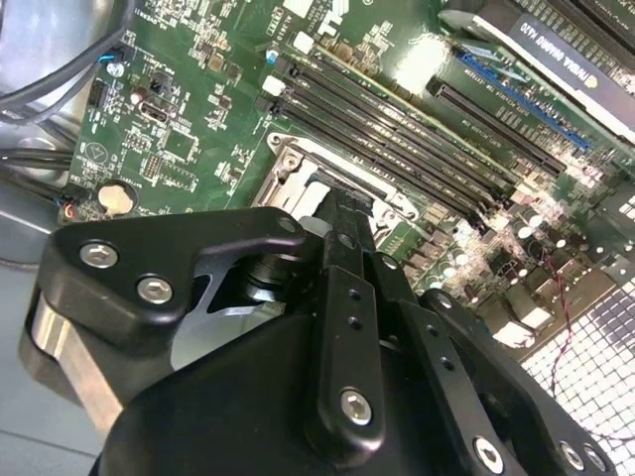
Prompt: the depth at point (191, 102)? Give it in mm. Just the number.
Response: 208

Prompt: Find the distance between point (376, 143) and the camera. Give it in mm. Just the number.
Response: 216

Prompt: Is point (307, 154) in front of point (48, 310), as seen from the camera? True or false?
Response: false

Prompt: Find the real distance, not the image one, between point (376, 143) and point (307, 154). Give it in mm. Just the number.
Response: 39

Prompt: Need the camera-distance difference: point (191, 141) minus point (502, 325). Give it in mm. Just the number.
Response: -39

